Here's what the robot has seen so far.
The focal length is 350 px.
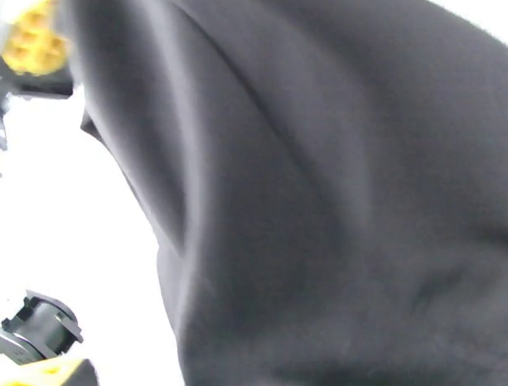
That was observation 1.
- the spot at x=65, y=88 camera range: 20.2cm
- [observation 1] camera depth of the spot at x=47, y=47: 15.9cm
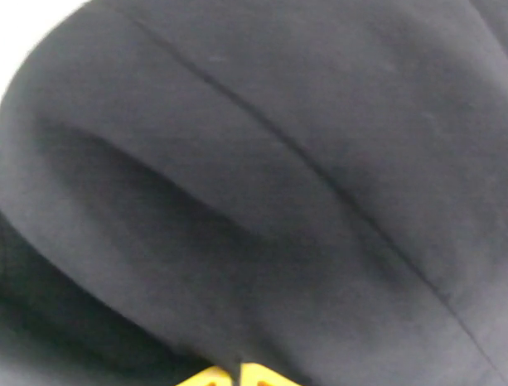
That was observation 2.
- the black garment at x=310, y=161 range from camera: 11.0cm
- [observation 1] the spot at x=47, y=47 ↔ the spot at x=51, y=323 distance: 32.1cm
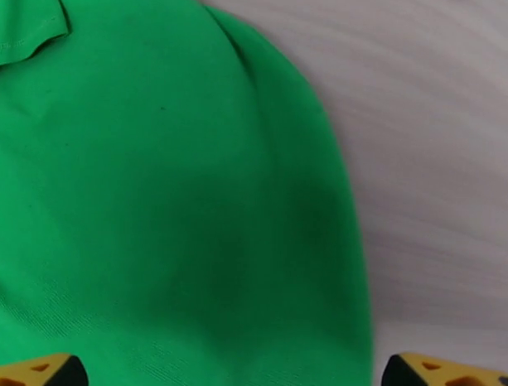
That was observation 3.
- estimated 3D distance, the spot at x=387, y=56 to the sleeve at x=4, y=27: 28.4cm
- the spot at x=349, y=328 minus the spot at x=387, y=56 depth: -3.4cm
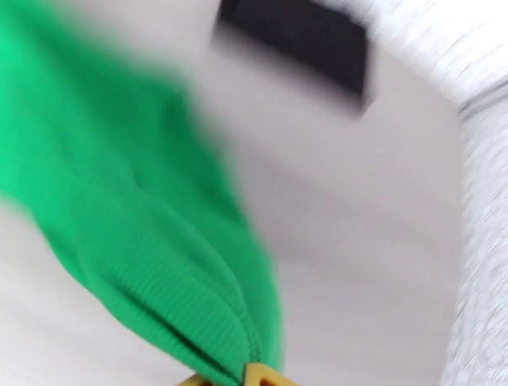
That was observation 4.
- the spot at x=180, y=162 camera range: 32.0cm
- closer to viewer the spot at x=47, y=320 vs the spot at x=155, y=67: the spot at x=47, y=320
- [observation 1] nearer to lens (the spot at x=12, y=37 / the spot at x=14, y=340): the spot at x=12, y=37
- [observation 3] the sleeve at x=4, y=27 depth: 18.5cm
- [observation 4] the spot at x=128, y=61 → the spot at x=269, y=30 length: 16.4cm
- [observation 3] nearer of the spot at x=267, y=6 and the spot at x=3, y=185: the spot at x=3, y=185
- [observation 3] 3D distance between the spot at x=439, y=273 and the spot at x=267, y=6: 21.3cm
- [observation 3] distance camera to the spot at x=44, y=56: 18.9cm
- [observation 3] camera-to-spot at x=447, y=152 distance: 21.5cm
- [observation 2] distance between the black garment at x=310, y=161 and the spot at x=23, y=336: 11.9cm
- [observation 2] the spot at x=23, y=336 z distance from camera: 9.6cm
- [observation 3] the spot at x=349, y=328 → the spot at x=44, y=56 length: 26.0cm
